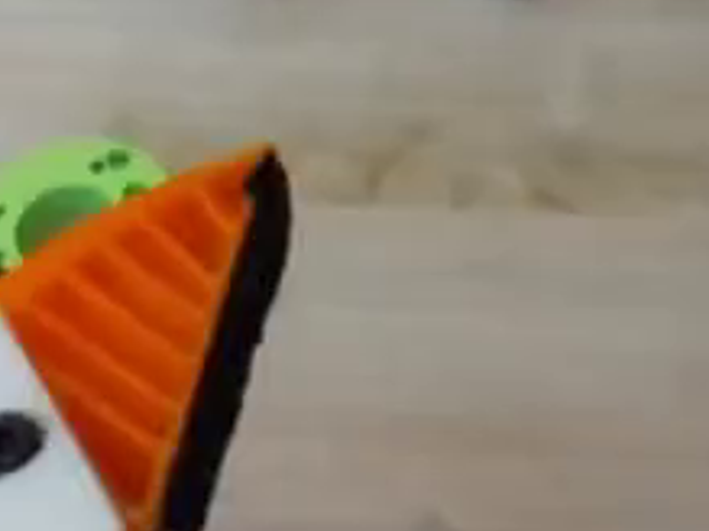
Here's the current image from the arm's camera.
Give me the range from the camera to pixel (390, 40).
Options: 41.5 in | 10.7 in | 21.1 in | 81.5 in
21.1 in
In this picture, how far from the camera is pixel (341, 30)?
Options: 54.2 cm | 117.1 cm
54.2 cm
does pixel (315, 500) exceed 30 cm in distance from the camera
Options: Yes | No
Yes
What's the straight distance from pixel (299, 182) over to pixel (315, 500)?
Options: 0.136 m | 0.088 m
0.136 m
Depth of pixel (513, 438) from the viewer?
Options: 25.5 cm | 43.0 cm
43.0 cm
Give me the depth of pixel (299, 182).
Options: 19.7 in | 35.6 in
19.7 in
